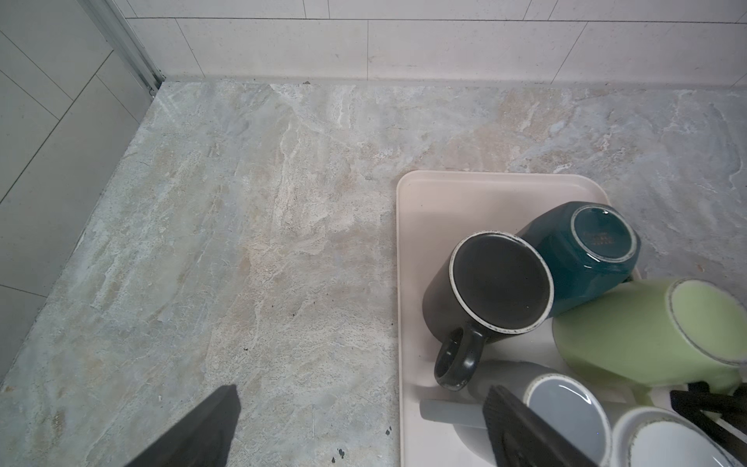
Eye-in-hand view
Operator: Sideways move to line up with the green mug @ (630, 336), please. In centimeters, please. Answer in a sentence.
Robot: To line the gripper up with the green mug @ (630, 336), it needs to move 20.6 centimeters right.
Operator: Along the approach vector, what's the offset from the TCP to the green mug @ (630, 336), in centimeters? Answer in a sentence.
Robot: Only counting the approach direction, the green mug @ (630, 336) is forward of the fingertip plane by 8.6 centimeters.
